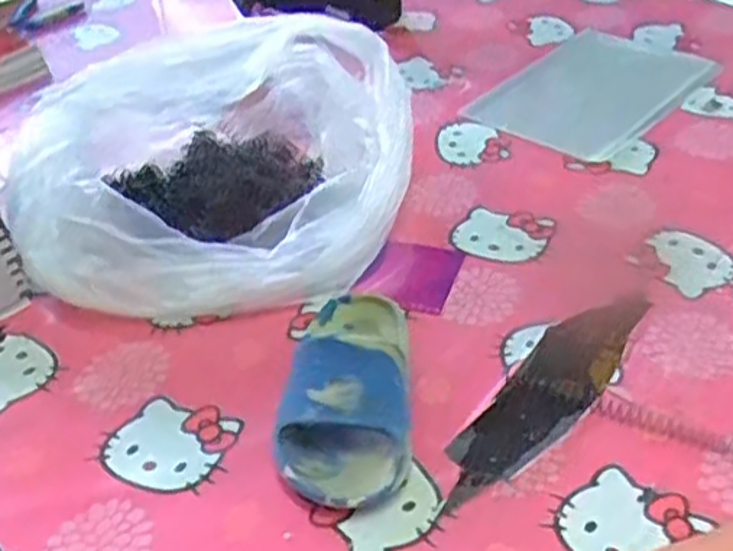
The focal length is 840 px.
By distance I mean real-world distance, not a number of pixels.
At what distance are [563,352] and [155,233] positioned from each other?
309mm

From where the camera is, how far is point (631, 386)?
1.818 ft

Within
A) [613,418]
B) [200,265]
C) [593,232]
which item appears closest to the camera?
[613,418]

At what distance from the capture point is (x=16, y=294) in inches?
26.24

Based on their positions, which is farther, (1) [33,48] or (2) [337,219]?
(1) [33,48]

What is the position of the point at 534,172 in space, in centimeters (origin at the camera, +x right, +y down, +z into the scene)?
(15.6, -9.5, 77.6)

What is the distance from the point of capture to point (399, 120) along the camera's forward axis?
0.711m

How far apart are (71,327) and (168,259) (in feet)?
0.331

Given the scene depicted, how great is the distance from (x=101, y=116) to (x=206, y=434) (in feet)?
1.100

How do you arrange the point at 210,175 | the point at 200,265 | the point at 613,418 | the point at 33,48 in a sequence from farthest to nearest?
the point at 33,48 → the point at 210,175 → the point at 200,265 → the point at 613,418

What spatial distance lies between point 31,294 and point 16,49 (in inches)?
19.78

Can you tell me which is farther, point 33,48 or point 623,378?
point 33,48

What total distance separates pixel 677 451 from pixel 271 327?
0.979ft

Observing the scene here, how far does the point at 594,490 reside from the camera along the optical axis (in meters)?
0.495

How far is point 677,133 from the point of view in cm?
80.9

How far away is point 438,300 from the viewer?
0.640 meters

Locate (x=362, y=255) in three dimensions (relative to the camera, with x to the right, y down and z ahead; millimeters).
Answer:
(-3, -15, 629)

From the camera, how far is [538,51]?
1.061 meters

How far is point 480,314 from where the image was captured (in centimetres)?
62.7

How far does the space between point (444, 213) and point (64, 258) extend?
323 mm

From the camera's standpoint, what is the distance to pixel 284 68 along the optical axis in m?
0.806

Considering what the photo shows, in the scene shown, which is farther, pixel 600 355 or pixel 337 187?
pixel 337 187

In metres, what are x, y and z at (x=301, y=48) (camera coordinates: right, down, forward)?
(-0.063, -0.221, 0.817)
